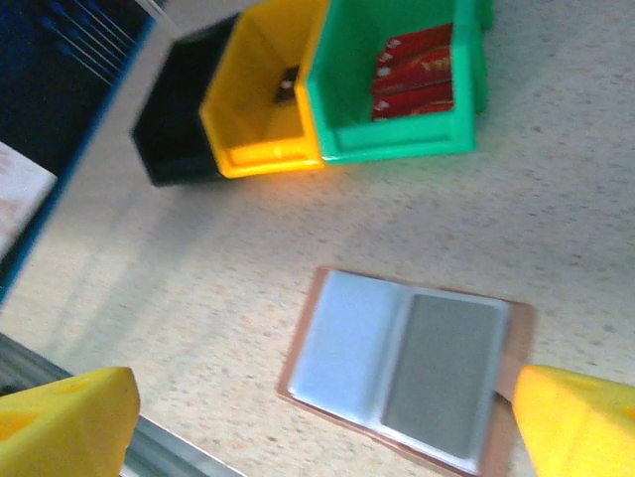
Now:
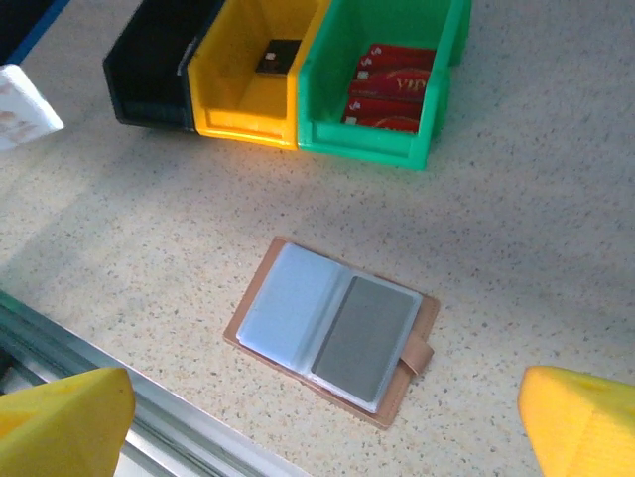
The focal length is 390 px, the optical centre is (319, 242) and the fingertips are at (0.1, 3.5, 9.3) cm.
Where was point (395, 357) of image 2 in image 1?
[488, 391]
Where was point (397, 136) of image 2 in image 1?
[432, 118]
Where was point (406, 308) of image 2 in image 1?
[489, 323]
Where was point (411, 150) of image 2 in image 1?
[452, 129]
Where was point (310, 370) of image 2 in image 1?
[380, 422]
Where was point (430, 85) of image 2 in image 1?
[456, 46]
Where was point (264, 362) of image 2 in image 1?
[325, 417]
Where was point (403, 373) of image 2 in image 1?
[504, 412]
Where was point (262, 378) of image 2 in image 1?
[326, 438]
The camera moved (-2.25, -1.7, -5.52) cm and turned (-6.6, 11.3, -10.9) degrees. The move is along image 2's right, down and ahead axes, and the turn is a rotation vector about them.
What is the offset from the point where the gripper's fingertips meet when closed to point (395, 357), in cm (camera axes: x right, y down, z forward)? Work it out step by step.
Same point in image 1: (488, 391)
Lens distortion: small
Without the rotation = (488, 391) rotated by (6.6, -11.3, 10.9) degrees = (375, 354)
Disparity in x = 375 - 395 = -20 px
Pixels from centre = 375 - 319 = 56 px
Depth = (focal length * move right - pixels from centre * move ahead) / disparity = (390 * (-2.25) - 56 * (-5.52)) / (-20) = (-877.5 - (-309.12)) / (-20) = -568.38 / (-20) = 28.4 cm
Right of the camera = (x - centre x) * depth / focal length = (395 - 319) * 28.4 / 390 = 5.5 cm
Down from the camera = (y - centre y) * depth / focal length = (357 - 242) * 28.4 / 390 = 8.4 cm
Offset = (right, down, depth) - fingertips = (5.5, 8.4, 28.4) - (0.1, 3.5, 9.3) = (5.4, 4.9, 19.1) cm
Would the fingertips close on that exact spot? no
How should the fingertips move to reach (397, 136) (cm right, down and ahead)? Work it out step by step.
Same point in image 1: (432, 118)
Lens distortion: small
Without the rotation = (432, 118) rotated by (6.6, -11.3, 10.9) degrees = (381, 90)
Disparity in y = 90 - 136 = -46 px
Pixels from centre = 90 - 242 = -152 px
Depth = (focal length * move down - pixels from centre * move ahead) / disparity = (390 * (-1.7) - (-152) * (-5.52)) / (-46) = (-663 - 839.04) / (-46) = -1502.04 / (-46) = 32.7 cm
Right of the camera = (x - centre x) * depth / focal length = (397 - 319) * 32.7 / 390 = 6.5 cm
Down from the camera = (y - centre y) * depth / focal length = (136 - 242) * 32.7 / 390 = -8.9 cm
Offset = (right, down, depth) - fingertips = (6.5, -8.9, 32.7) - (0.1, 3.5, 9.3) = (6.4, -12.4, 23.4) cm
Would the fingertips close on that exact spot? no
